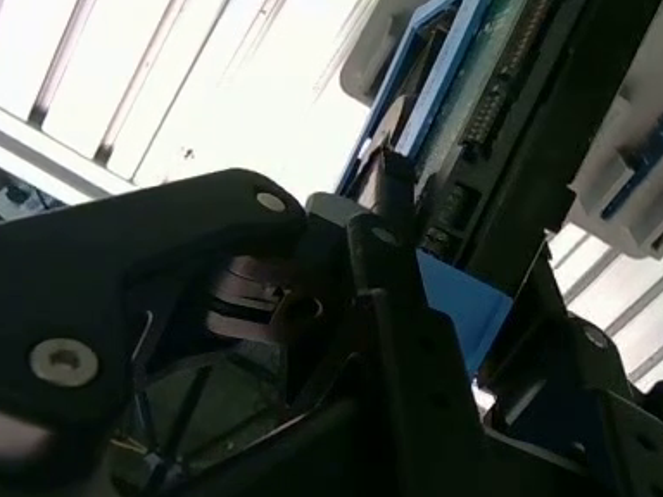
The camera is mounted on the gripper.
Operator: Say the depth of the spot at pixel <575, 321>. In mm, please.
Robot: In this image, the depth of the spot at pixel <575, 321> is roughly 124 mm.
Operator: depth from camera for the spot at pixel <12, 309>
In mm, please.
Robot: The spot at pixel <12, 309> is at a depth of 77 mm.
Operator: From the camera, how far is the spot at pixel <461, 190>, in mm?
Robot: The distance between the lens and the spot at pixel <461, 190> is 131 mm.
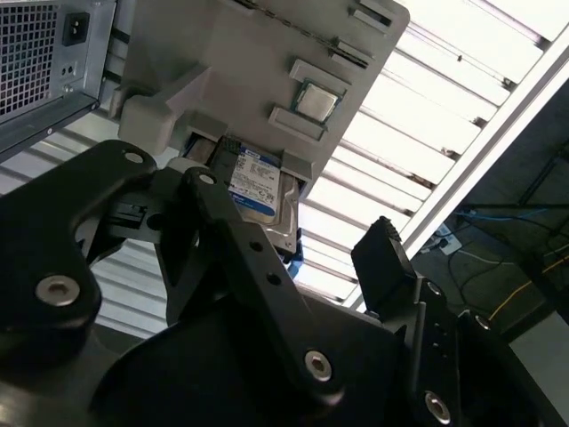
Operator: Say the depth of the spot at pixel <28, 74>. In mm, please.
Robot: In this image, the depth of the spot at pixel <28, 74> is roughly 251 mm.
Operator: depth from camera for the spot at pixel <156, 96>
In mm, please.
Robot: The spot at pixel <156, 96> is at a depth of 229 mm.
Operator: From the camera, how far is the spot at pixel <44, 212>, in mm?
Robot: The distance between the lens and the spot at pixel <44, 212> is 71 mm.
